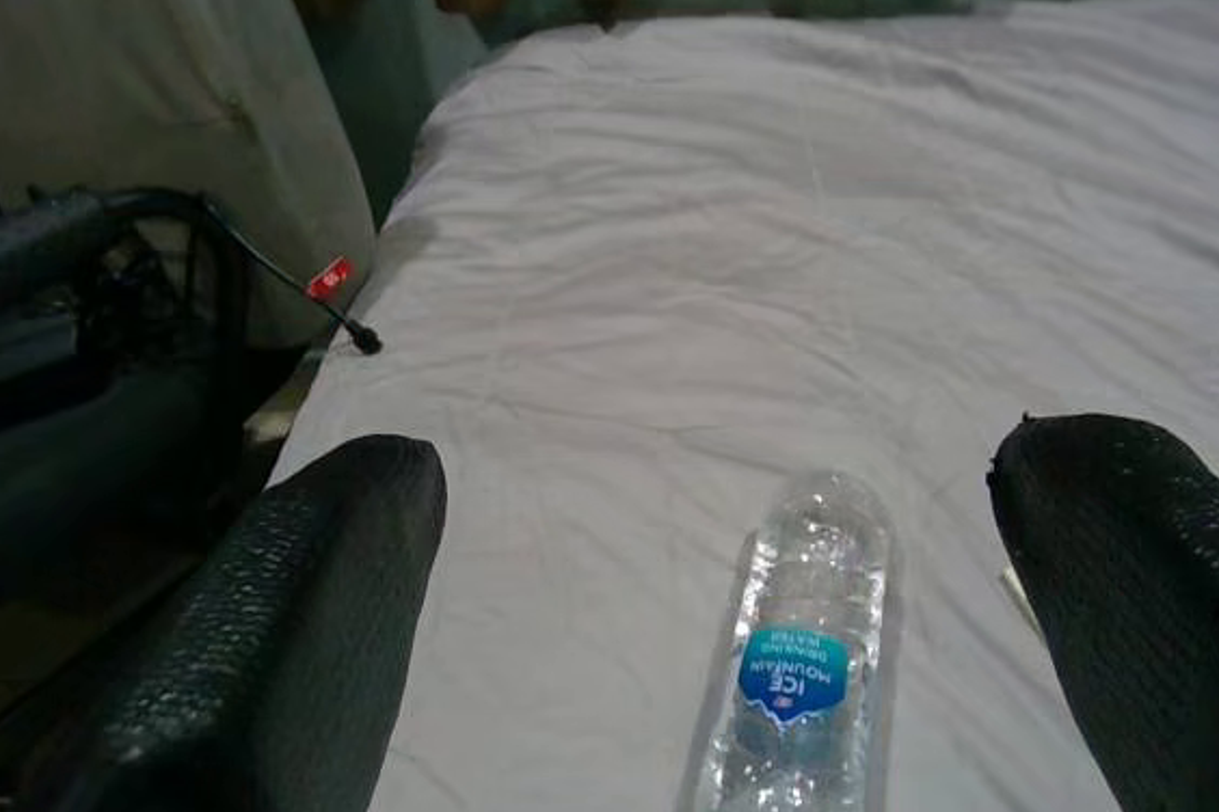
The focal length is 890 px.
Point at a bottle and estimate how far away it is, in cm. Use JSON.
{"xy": [798, 683], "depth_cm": 30.9}
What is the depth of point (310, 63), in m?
0.555
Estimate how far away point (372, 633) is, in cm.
7.8
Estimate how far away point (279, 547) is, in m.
0.069
